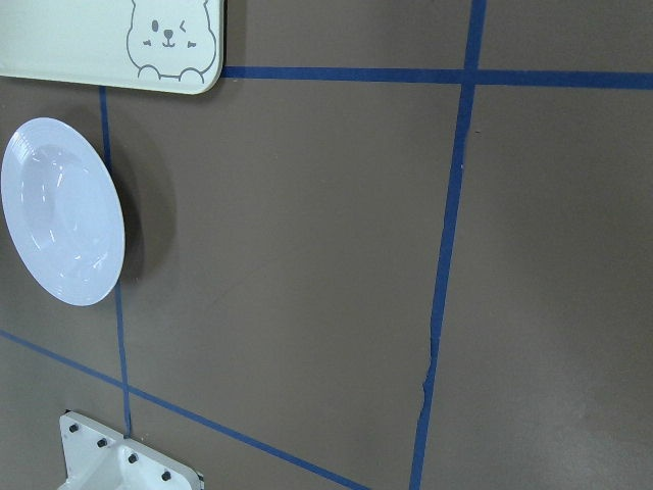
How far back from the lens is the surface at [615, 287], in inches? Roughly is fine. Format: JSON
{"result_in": 13}
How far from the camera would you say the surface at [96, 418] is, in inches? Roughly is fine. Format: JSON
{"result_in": 27}
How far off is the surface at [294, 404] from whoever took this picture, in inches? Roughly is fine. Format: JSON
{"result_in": 19}
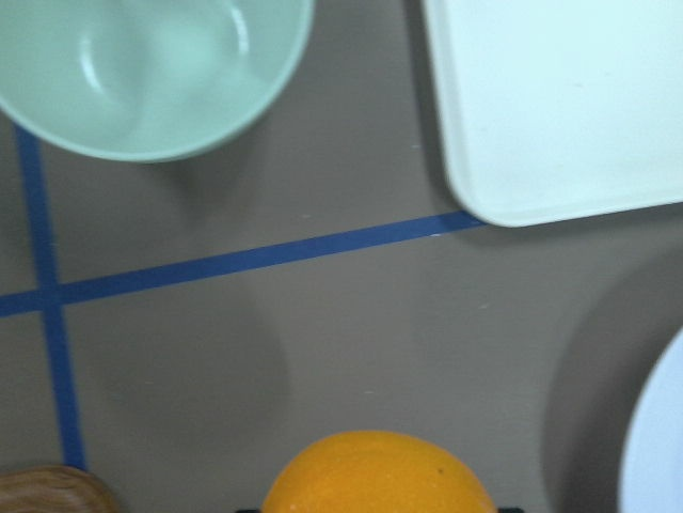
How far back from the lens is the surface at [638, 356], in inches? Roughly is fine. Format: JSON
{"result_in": 11}
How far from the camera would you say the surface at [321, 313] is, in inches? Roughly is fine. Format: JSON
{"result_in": 10}
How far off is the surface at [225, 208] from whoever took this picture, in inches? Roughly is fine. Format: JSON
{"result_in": 10}
